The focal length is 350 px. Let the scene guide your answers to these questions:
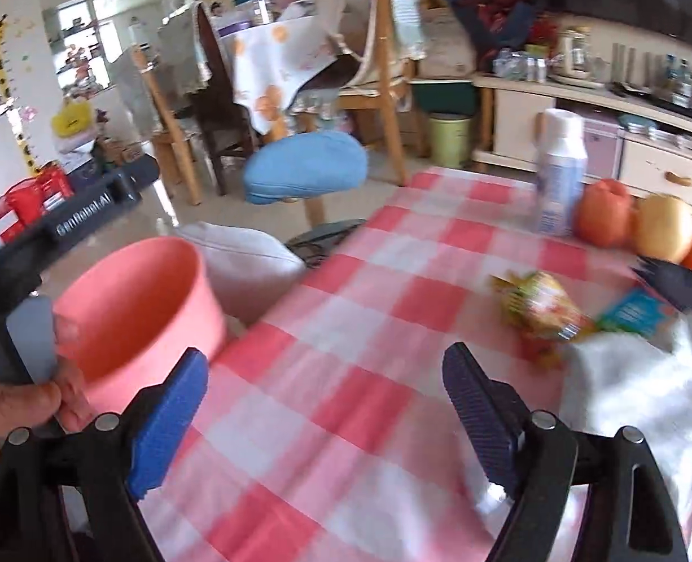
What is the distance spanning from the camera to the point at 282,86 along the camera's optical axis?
3.809 feet

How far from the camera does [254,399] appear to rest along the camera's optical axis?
0.246 metres

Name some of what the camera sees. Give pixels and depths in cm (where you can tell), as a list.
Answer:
- upright white bottle (561, 172): 28.6 cm
- white cushion (245, 265): 39.8 cm
- dark serrated wrapper (691, 293)
- crumpled white tissue (635, 386)
- crinkled yellow-and-red snack packet (539, 304): 22.8 cm

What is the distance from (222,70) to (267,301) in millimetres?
1166

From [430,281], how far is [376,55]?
1.150 m

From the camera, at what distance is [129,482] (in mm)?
55

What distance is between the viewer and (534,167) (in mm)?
1224

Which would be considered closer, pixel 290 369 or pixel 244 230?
pixel 290 369

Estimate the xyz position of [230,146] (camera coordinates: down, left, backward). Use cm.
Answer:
(-70.0, 60.5, -164.3)

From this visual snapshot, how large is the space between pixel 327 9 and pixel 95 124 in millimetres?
2488

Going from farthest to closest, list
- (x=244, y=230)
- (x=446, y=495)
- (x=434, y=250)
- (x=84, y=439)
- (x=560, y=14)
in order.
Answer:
(x=560, y=14), (x=244, y=230), (x=434, y=250), (x=446, y=495), (x=84, y=439)

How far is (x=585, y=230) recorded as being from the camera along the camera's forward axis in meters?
0.310

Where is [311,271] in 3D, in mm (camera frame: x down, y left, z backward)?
(-10, 36, -360)

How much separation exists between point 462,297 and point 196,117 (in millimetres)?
1624

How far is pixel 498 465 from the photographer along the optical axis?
2.70 inches

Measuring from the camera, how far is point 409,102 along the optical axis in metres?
1.409

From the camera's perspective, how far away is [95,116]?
220.4 cm

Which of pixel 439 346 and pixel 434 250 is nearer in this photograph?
pixel 439 346
